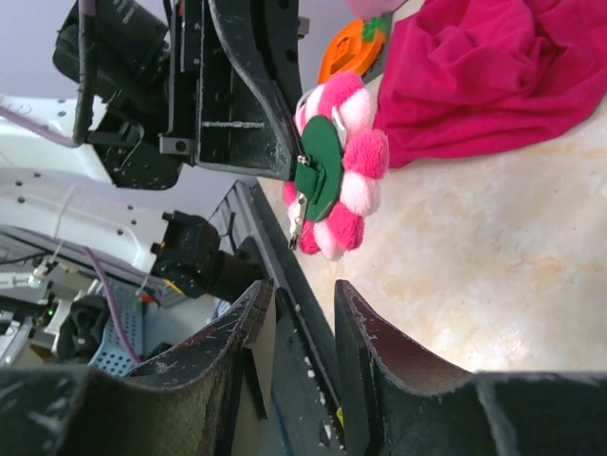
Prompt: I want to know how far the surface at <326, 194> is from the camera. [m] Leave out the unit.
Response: 0.154

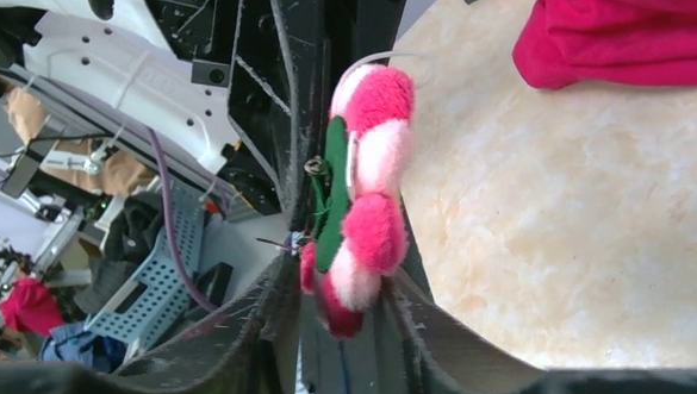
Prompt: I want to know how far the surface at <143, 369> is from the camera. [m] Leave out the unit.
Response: 0.068

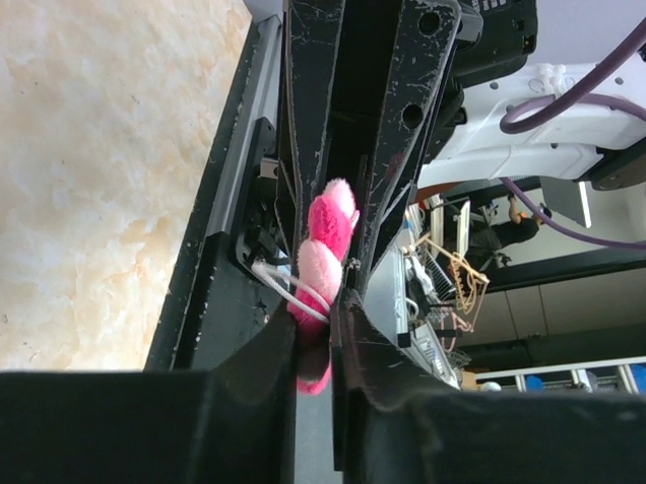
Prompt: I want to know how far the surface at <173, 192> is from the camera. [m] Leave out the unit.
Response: 0.351

